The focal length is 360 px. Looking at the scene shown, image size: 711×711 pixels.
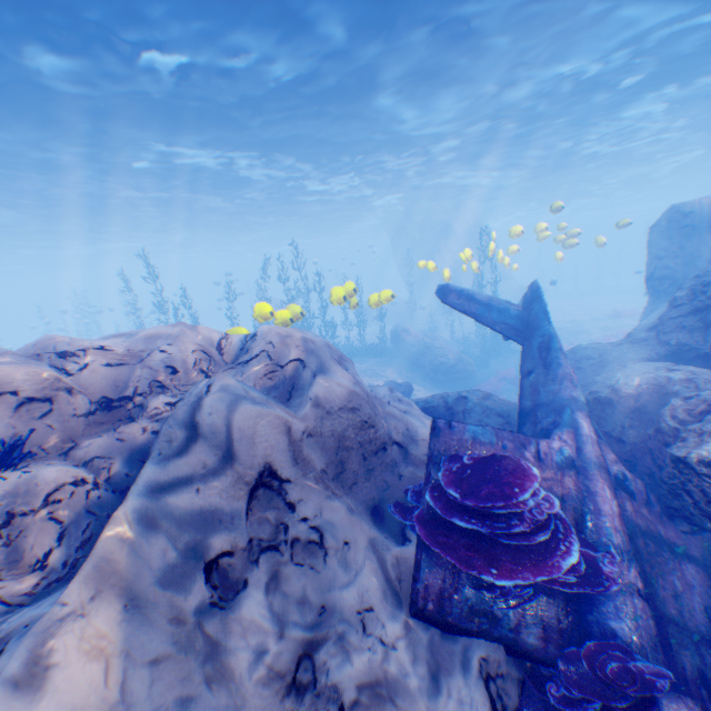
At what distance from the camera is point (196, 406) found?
3.89 m

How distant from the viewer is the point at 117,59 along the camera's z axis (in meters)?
11.4

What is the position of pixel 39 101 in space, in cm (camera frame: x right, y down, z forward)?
(-1159, -931, 1304)

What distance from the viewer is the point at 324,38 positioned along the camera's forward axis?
11555 mm

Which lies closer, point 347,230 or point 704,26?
point 704,26

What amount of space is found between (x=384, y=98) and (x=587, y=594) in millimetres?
18313

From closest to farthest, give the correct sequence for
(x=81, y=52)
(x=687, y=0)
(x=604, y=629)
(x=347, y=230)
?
1. (x=604, y=629)
2. (x=81, y=52)
3. (x=687, y=0)
4. (x=347, y=230)

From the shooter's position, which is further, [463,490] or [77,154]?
[77,154]

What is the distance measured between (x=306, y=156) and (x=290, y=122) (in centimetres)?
434

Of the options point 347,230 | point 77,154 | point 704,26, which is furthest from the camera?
point 347,230

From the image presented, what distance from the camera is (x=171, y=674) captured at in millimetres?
2463

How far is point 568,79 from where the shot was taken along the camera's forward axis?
1596 cm

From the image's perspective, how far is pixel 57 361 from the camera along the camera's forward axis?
5.48 m

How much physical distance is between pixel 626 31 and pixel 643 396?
15129 mm

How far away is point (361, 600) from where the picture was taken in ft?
12.0

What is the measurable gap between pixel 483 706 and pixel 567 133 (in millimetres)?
28722

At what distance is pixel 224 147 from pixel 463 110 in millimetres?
12355

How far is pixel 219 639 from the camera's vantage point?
284 centimetres

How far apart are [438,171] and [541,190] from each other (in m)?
18.1

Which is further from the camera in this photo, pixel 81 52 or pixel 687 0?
pixel 687 0

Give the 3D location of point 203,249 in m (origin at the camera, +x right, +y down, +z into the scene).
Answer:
(-21.55, -15.08, 50.53)

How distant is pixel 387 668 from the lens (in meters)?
3.26

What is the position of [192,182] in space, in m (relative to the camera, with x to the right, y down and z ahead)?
(-10.67, -11.33, 23.31)
